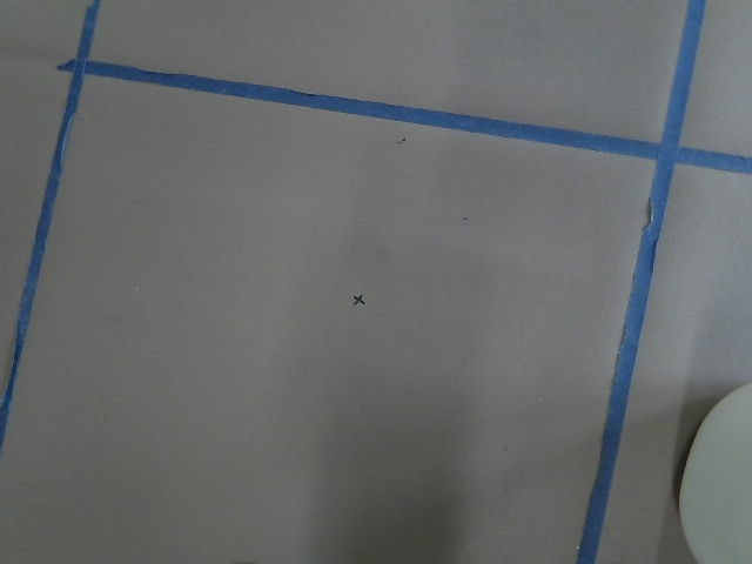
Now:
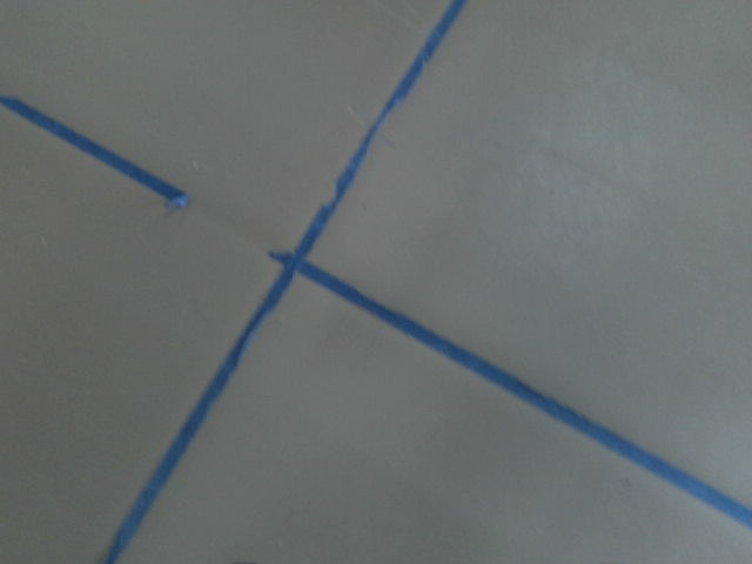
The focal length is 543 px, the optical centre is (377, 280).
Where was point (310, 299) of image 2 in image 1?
[102, 91]
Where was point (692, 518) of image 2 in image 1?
[465, 153]
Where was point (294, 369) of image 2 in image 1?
[107, 154]
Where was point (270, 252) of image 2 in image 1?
[58, 65]
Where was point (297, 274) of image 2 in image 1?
[85, 75]
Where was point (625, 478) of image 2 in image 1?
[401, 141]
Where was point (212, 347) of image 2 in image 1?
[38, 162]
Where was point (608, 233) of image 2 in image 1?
out of view
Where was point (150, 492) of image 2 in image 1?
[31, 290]
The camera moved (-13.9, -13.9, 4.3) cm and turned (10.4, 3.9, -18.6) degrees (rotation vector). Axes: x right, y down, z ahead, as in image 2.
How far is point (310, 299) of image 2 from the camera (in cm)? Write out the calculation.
Match in image 1: (102, 91)
Lens distortion: small
With the camera's turn undone = (102, 91) rotated by (-10.4, -3.9, 18.6) degrees = (131, 110)
Disparity in y = 110 - 299 = -189 px
Pixels from centre = 110 - 280 = -170 px
Depth = (focal length * move down - pixels from centre * move ahead) / disparity = (543 * (-13.9) - (-170) * 4.3) / (-189) = (-7547.7 - (-731)) / (-189) = -6816.7 / (-189) = 36.1 cm
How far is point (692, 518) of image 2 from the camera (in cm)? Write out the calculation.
Match in image 1: (465, 153)
Lens distortion: small
With the camera's turn undone = (465, 153) rotated by (-10.4, -3.9, 18.6) degrees = (446, 280)
Disparity in x = 446 - 692 = -246 px
Pixels from centre = 446 - 377 = 69 px
Depth = (focal length * move right - pixels from centre * move ahead) / disparity = (543 * (-13.9) - 69 * 4.3) / (-246) = (-7547.7 - 296.7) / (-246) = -7844.4 / (-246) = 31.9 cm
